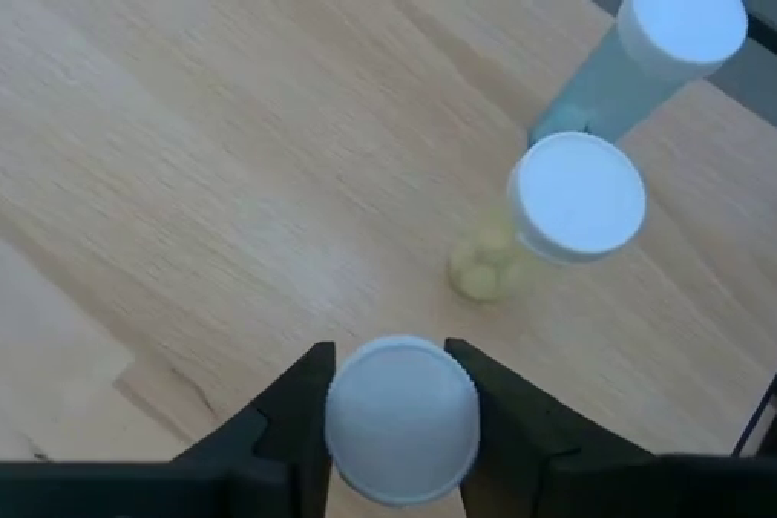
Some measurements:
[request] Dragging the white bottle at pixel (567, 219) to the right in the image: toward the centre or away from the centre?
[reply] away from the centre
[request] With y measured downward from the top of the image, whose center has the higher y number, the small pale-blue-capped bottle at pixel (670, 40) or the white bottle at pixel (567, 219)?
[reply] the white bottle
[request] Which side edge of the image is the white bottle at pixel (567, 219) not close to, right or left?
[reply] left
